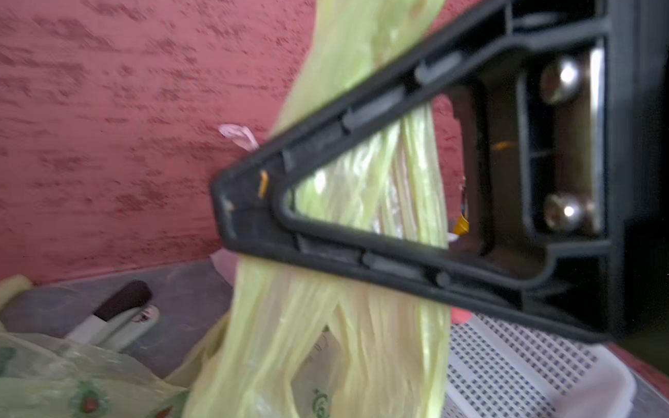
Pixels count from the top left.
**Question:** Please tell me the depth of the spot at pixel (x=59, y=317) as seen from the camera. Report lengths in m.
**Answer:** That's 0.490 m.

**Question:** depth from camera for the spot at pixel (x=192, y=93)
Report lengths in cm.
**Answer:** It's 50.6 cm away.

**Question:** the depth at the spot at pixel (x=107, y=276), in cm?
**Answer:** Approximately 58.0 cm.

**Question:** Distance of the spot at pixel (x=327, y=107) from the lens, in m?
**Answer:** The spot at pixel (x=327, y=107) sits about 0.065 m away.

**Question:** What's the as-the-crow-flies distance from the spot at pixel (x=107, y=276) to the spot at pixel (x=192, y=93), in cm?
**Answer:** approx 30.8 cm

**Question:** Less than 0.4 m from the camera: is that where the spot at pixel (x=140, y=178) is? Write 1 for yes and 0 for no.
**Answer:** 0

